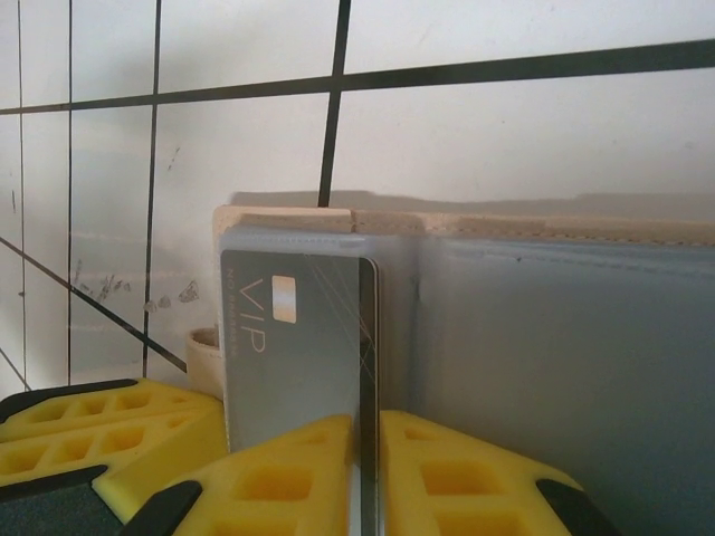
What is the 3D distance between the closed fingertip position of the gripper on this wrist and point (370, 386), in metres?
0.010

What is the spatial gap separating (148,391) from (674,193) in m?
0.150

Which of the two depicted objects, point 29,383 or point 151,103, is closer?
point 151,103

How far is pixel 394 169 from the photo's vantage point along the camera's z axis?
0.328 feet

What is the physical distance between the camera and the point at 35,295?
302mm

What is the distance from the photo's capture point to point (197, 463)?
0.405 feet

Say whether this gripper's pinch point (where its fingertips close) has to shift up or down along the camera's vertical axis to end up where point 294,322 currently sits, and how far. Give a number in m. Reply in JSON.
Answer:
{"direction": "up", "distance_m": 0.023}

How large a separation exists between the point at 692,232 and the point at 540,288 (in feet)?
0.075

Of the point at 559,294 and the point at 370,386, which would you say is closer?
the point at 559,294

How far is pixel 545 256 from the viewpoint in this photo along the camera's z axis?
0.072 meters

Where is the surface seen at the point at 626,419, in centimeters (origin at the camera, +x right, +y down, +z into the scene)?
(4.2, 2.3, 6.7)

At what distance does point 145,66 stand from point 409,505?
18.8 centimetres

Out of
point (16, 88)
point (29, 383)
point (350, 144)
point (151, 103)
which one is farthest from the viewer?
point (29, 383)

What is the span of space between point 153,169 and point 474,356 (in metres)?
0.151

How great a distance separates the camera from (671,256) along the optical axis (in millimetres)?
62

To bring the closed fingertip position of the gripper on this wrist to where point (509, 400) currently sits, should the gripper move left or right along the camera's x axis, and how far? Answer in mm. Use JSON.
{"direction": "right", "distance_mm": 25}

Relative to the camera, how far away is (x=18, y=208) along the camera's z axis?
0.317 meters

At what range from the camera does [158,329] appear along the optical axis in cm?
18.2

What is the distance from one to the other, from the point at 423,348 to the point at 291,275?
3.5cm

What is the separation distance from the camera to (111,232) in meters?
0.209

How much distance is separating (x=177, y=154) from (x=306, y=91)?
0.071 m

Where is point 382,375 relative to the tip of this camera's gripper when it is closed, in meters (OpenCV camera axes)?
(0.003, -0.012, 0.003)

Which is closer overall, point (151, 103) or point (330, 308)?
point (330, 308)

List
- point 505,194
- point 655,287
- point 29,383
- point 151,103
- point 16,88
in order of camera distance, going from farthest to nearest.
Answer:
point 29,383 > point 16,88 > point 151,103 > point 505,194 > point 655,287

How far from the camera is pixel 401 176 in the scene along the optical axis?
9.9 cm

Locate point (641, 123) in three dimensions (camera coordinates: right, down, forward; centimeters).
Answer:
(4.5, -2.3, 6.9)

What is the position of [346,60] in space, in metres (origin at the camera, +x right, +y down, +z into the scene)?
(-0.003, -0.052, 0.107)
